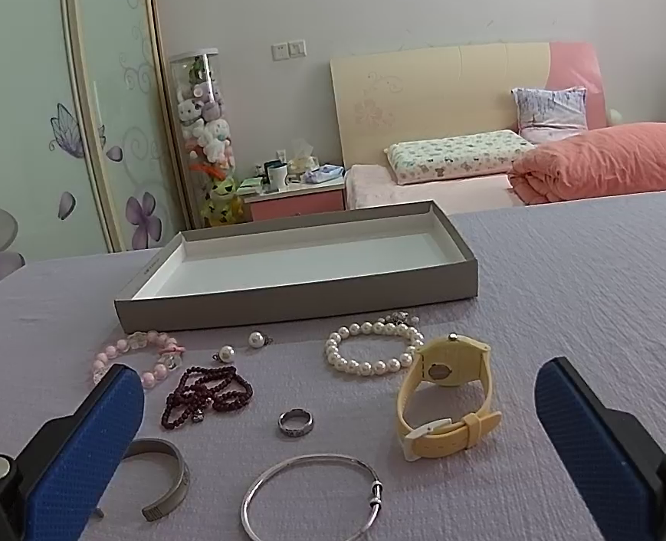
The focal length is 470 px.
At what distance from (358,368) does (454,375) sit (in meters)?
0.07

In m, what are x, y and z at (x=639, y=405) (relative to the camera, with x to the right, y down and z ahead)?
(0.181, 0.085, 0.232)

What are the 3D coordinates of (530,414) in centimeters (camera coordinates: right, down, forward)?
(11.5, 8.6, 25.2)

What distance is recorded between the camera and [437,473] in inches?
8.97

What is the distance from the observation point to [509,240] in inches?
19.75

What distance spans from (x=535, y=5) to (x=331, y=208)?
1.59 meters

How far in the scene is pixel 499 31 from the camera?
7.106 ft

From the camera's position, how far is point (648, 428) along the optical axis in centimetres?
21.3

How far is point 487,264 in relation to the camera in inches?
17.87

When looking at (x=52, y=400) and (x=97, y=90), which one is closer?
(x=52, y=400)

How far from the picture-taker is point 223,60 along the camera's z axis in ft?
7.36

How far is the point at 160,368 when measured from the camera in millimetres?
342

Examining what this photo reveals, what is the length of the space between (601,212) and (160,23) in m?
2.40

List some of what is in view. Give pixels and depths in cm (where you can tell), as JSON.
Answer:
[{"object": "yellow watch", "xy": [443, 396], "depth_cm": 28.5}, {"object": "thin silver bangle", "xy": [313, 507]}]

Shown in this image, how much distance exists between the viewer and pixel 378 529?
0.656 ft

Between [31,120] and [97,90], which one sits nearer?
[31,120]

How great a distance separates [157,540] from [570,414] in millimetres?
209

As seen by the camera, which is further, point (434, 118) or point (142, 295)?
point (434, 118)
